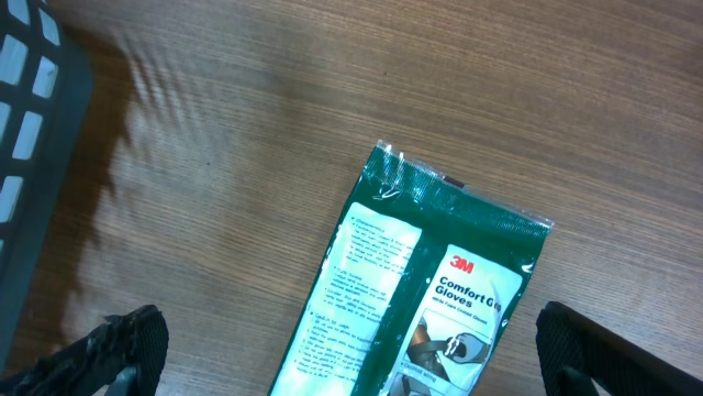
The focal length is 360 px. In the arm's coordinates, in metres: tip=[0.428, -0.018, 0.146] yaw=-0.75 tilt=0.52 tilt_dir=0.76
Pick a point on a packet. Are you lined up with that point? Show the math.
Packet: pixel (433, 253)
Where the gripper would land: (342, 262)
Offset right in the image ~ 0.061 m
Offset up in the image ~ 0.006 m
Image right, in the arm's axes = (cos(yaw), sin(yaw)) = (cos(-0.75), sin(-0.75)) = (0.732, -0.682)
Image up, in the arm's axes = (-sin(yaw), cos(yaw)) = (0.682, 0.732)
Move = offset right * image right + offset up * image up = 0.061 * (0.732, -0.682) + 0.006 * (0.682, 0.732) = (0.049, -0.037) m
Goal = tip + move = (0.428, -0.018) + (0.049, -0.037) = (0.477, -0.055) m
Length of the move = sqrt(0.049**2 + (-0.037)**2) = 0.061 m
Lined up (within 0.02 m)? 0.061 >= 0.02, so no
